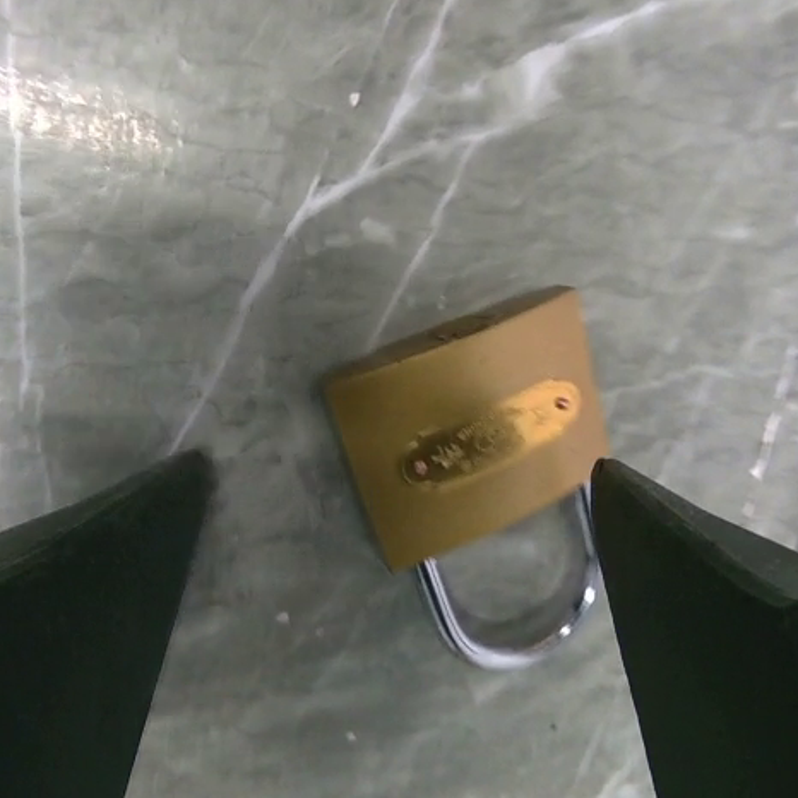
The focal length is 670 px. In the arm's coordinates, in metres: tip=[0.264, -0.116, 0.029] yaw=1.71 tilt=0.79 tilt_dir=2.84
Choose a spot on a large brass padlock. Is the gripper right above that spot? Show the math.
Large brass padlock: pixel (468, 427)
Going straight down, the gripper lands at: (388, 464)
Error right in the image ≈ 0.019 m
Error up in the image ≈ 0.007 m
Image right, in the arm's axes = (cos(yaw), sin(yaw)) = (cos(1.71), sin(1.71)) = (-0.139, 0.990)
Image up, in the arm's axes = (-sin(yaw), cos(yaw)) = (-0.990, -0.139)
Move = error right × image right + error up × image up = 0.019 × (-0.139, 0.990) + 0.007 × (-0.990, -0.139) = (-0.010, 0.018) m
Goal = tip + move = (0.264, -0.116) + (-0.010, 0.018) = (0.254, -0.098) m
Length of the move = √((-0.010)² + 0.018²) = 0.021 m
Lined up (within 0.02 m)? 0.021 ≥ 0.02, so no
